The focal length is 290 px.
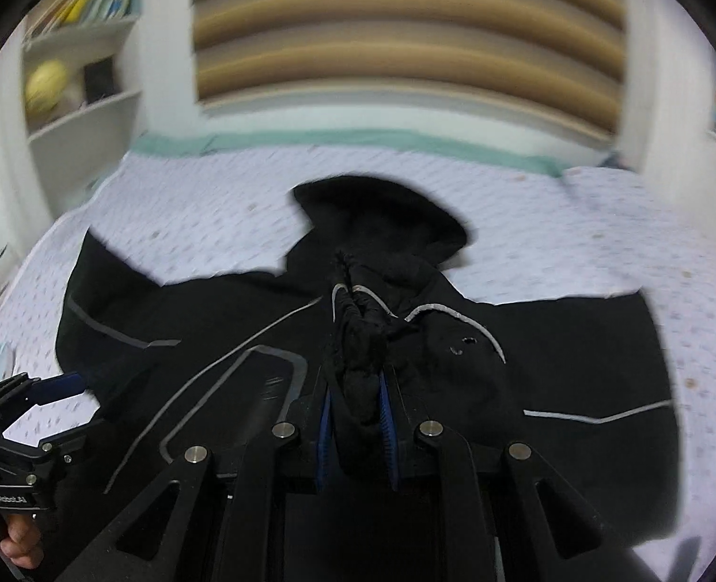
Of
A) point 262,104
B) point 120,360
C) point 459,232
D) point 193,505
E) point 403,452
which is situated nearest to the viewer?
point 193,505

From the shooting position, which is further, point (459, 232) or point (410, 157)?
point (410, 157)

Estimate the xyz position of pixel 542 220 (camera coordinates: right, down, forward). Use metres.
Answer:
(0.415, -0.161, 0.545)

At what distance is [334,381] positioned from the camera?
109 millimetres

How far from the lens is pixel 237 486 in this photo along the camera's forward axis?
5.1 centimetres

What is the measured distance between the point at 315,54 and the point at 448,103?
406 millimetres

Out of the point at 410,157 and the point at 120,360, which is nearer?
the point at 120,360

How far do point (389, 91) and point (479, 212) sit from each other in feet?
1.510

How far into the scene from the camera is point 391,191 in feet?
1.382

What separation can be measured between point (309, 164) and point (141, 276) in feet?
1.610

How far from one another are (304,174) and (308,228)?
0.734ft

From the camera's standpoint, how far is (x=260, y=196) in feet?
1.931

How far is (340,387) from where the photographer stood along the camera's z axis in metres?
0.109

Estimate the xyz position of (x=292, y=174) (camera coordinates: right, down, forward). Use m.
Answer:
(-0.158, -0.282, 0.649)

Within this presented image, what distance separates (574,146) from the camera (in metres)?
0.651

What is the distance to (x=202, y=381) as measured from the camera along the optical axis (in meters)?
0.268

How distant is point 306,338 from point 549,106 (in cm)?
89.1

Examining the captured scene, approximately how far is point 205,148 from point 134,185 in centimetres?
26.8

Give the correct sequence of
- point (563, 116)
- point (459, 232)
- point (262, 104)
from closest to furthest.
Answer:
point (459, 232) → point (563, 116) → point (262, 104)

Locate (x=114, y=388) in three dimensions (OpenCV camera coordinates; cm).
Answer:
(-26.5, 10.3, 21.8)

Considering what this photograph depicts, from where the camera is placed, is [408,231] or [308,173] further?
[308,173]

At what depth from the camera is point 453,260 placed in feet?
1.487

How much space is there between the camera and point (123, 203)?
0.627 m
